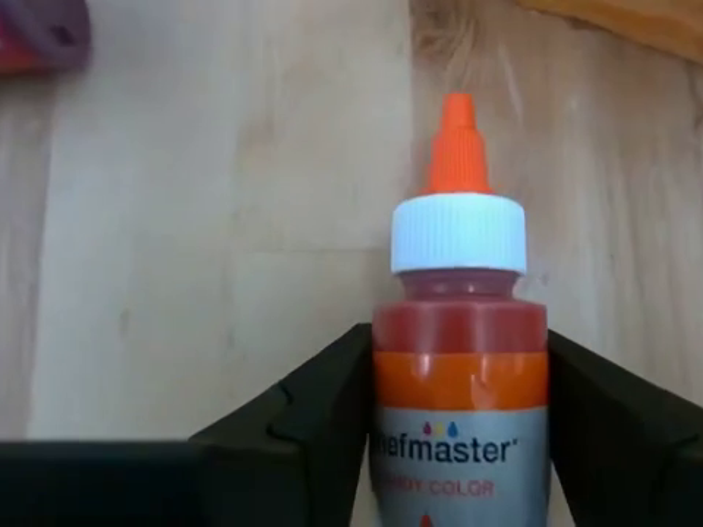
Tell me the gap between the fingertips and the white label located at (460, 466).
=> about 36 mm
